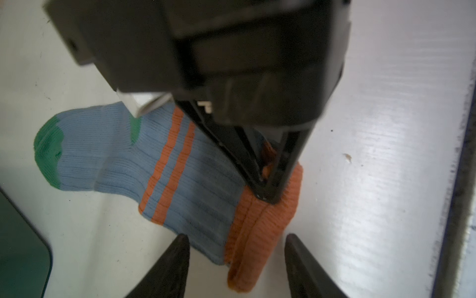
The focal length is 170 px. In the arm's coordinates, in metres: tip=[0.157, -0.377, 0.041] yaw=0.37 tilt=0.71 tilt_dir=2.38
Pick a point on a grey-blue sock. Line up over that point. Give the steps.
Grey-blue sock: at (196, 180)
Going straight down, the gripper lands at: (244, 236)
Offset right in the image ≈ -0.045 m
Offset up in the image ≈ 0.034 m
Image right, in the arm's axes = (cos(yaw), sin(yaw)) = (cos(0.37), sin(0.37)) = (0.932, 0.362)
Image up, in the arm's axes = (-sin(yaw), cos(yaw)) = (-0.362, 0.932)
Move = offset right × image right + offset up × image up = -0.045 × (0.932, 0.362) + 0.034 × (-0.362, 0.932) = (-0.054, 0.015) m
Target = tip + move = (0.157, -0.377) + (-0.054, 0.015) = (0.103, -0.362) m
Length of the move = √((-0.054)² + 0.015²) = 0.056 m
Lined up before the move (within 0.02 m)? 0.056 ≥ 0.02, so no
